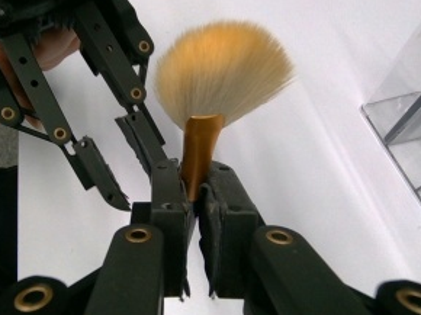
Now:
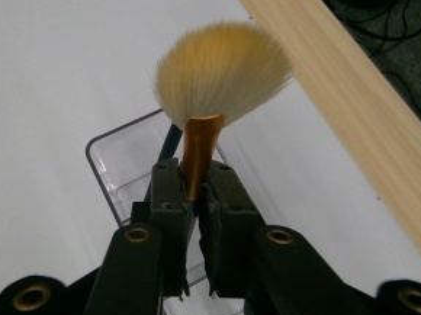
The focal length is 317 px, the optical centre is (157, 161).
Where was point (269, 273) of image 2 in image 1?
on the gripper
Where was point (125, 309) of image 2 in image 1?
on the gripper
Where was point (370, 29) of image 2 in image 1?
out of view
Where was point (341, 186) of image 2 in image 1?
out of view
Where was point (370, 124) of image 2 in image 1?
out of view
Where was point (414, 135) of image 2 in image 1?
out of view
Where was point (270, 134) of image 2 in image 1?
out of view
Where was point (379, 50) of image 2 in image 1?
out of view
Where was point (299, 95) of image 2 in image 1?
out of view
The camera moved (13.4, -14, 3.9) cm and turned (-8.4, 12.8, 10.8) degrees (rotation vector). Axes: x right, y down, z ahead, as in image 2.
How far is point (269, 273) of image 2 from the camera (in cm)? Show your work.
In image 1: it moves with the camera, so can't triangulate
Estimated depth: about 6.1 cm
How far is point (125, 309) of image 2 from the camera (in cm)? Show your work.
In image 1: it moves with the camera, so can't triangulate
Estimated depth: about 5.0 cm
